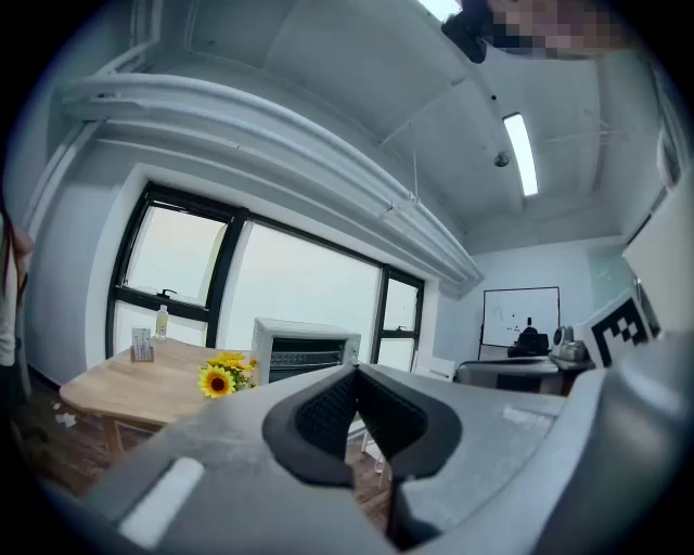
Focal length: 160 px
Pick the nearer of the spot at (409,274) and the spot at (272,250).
spot at (272,250)
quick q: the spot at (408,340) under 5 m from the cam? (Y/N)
Y
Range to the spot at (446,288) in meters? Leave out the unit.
2.47
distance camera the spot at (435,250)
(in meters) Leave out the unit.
1.91
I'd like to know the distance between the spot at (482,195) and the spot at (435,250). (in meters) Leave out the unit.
1.52
